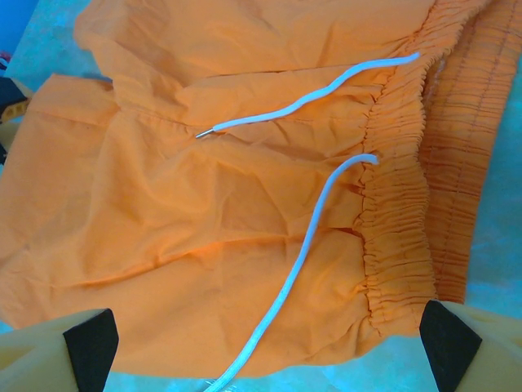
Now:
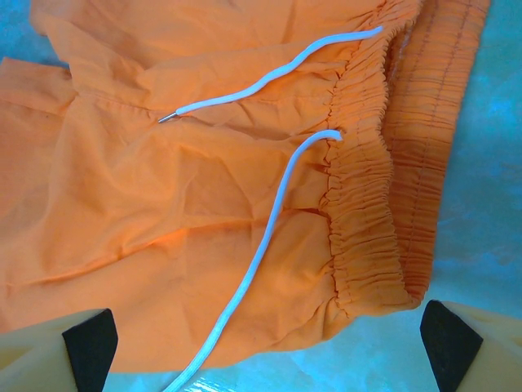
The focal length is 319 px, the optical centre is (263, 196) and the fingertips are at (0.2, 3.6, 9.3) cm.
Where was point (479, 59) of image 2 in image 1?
[516, 85]
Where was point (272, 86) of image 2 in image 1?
[307, 106]
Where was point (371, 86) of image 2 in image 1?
[408, 113]
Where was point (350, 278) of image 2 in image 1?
[384, 299]
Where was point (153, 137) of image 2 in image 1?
[192, 153]
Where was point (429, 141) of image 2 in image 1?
[464, 166]
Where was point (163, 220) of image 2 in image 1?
[199, 233]
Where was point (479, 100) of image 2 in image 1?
[516, 126]
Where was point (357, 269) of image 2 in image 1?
[391, 291]
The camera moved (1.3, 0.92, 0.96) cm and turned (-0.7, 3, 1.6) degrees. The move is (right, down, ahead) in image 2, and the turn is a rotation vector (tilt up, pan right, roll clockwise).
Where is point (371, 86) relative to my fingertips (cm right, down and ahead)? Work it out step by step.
Same point in image 1: (408, 113)
Lens distortion: small
Without the rotation = (408, 113) rotated by (0.7, -3, -1.6) degrees = (386, 107)
Parallax in y = 107 − 86 = 21 px
Pixels from centre = 107 − 196 = -89 px
Depth = (focal length × move down − pixels from centre × move ahead) / parallax = (319 × 0.92 − (-89) × 0.96) / 21 = (293.48 − (-85.44)) / 21 = 378.92 / 21 = 18.0 cm
Right of the camera = (x − centre x) × depth / focal length = (371 − 263) × 18.0 / 319 = 6.1 cm
Down from the camera = (y − centre y) × depth / focal length = (86 − 196) × 18.0 / 319 = -6.2 cm
Offset = (right, down, depth) − fingertips = (6.1, -6.2, 18.0) − (0.2, 3.6, 9.3) = (5.9, -9.8, 8.7) cm
If I closed now, would that point be between the fingertips? no
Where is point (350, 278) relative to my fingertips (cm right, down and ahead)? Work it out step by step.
Same point in image 1: (384, 299)
Lens distortion: small
Without the rotation = (384, 299) rotated by (0.7, -3, -1.6) degrees = (368, 290)
Parallax in x = 368 − 350 = 18 px
Pixels from centre = 368 − 263 = 105 px
Depth = (focal length × move right − pixels from centre × move ahead) / parallax = (319 × 1.3 − 105 × 0.96) / 18 = (414.7 − 100.8) / 18 = 313.9 / 18 = 17.4 cm
Right of the camera = (x − centre x) × depth / focal length = (350 − 263) × 17.4 / 319 = 4.7 cm
Down from the camera = (y − centre y) × depth / focal length = (278 − 196) × 17.4 / 319 = 4.5 cm
Offset = (right, down, depth) − fingertips = (4.7, 4.5, 17.4) − (0.2, 3.6, 9.3) = (4.5, 0.9, 8.1) cm
If I closed now, would that point be between the fingertips? no
